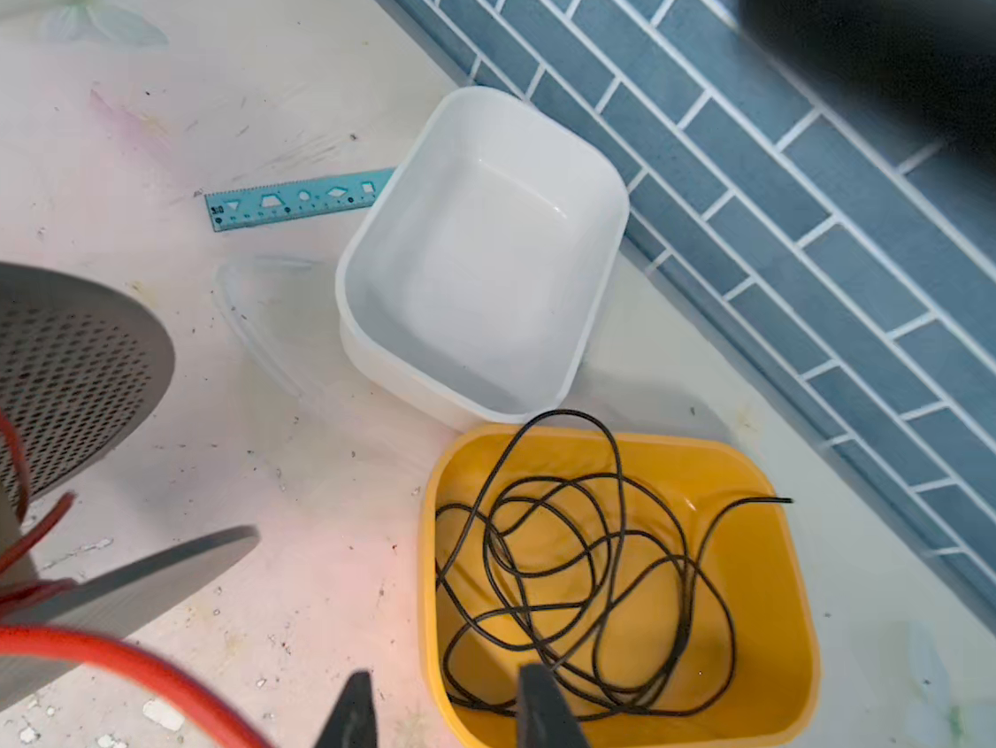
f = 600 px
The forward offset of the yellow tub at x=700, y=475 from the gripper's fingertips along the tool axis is 28cm.
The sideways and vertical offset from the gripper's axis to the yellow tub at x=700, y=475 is 19cm to the right and 17cm down.
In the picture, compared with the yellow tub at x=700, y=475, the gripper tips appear lower.
